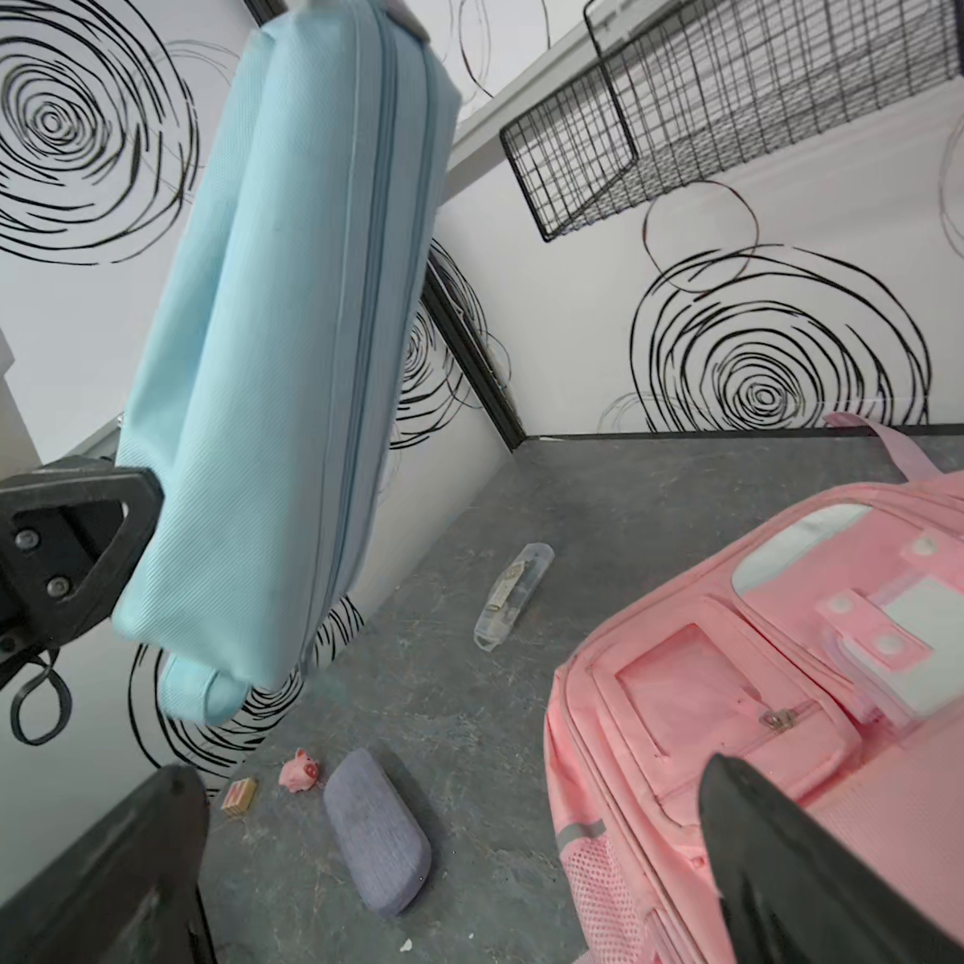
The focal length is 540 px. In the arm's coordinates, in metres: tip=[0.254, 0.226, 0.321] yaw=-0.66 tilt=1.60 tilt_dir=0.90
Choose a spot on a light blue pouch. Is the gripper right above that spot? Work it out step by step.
Light blue pouch: at (273, 376)
Going straight down, the gripper lands: below the image
Gap right in the image ≈ -0.025 m
Gap up in the image ≈ 0.105 m
Image right, in the arm's axes = (cos(yaw), sin(yaw)) = (cos(-0.66), sin(-0.66)) = (0.790, -0.613)
Image up, in the arm's axes = (-sin(yaw), cos(yaw)) = (0.613, 0.790)
Move = gap right · image right + gap up · image up = -0.025 · (0.790, -0.613) + 0.105 · (0.613, 0.790) = (0.045, 0.098) m
Target = tip + move = (0.254, 0.226) + (0.045, 0.098) = (0.299, 0.324) m
Length of the move = √(0.045² + 0.098²) = 0.108 m
Lined up (within 0.02 m)? 0.108 ≥ 0.02, so no
